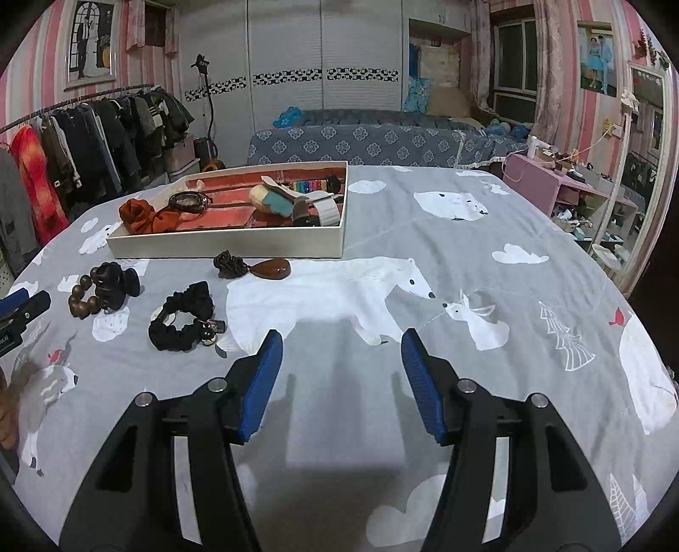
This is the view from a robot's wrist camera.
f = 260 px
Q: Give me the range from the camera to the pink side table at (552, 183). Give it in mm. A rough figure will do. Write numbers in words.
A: One thousand forty-four millimetres.
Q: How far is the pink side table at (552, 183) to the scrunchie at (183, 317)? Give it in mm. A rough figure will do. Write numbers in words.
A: One thousand six hundred sixty-two millimetres.
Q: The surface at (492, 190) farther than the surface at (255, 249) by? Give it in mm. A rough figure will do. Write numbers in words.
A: One hundred forty-one millimetres.
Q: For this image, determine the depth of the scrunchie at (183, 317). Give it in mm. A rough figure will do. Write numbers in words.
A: One hundred ninety-four millimetres.
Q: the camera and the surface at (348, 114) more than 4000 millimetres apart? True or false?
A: False.
